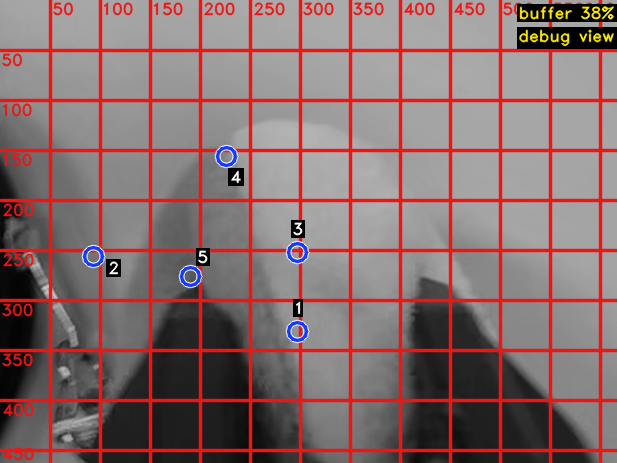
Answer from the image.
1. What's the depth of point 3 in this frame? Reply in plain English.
Roughly 7.8 cm from the viewpoint.
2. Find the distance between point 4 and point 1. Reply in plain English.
I get 2.9 cm.
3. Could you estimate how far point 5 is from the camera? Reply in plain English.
8.7 cm, roughly.
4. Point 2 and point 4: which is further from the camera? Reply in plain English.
Point 2 lies farther out.
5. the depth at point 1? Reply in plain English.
About 7.2 cm from the camera.
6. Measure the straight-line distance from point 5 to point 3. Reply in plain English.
The distance is about 1.6 cm.
